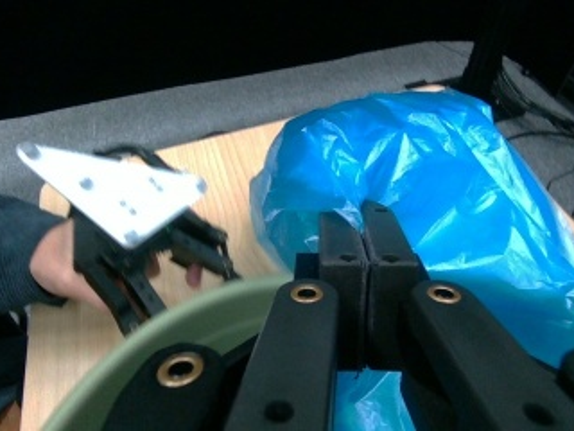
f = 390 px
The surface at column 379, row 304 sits 0.080 metres from the camera.
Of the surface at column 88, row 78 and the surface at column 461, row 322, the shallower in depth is the surface at column 461, row 322.
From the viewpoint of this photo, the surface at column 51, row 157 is 0.209 metres away.
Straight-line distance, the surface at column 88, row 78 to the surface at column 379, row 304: 1.392 metres.
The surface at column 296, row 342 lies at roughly 0.060 metres from the camera.
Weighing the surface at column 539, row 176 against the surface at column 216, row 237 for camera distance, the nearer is the surface at column 216, row 237.
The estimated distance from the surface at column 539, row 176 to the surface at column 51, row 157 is 1.486 metres.
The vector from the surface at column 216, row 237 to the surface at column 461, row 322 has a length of 0.250 metres.
